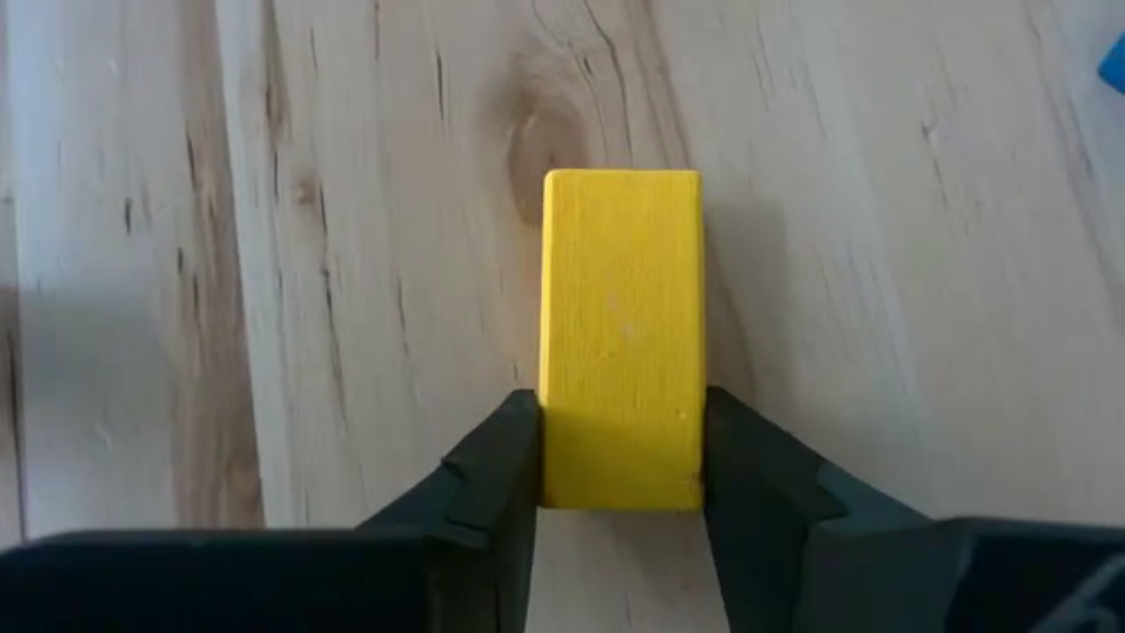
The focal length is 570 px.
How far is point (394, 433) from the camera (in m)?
0.11
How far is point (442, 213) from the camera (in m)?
0.12
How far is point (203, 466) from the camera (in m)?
0.11
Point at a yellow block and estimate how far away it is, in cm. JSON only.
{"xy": [623, 384], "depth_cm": 9.6}
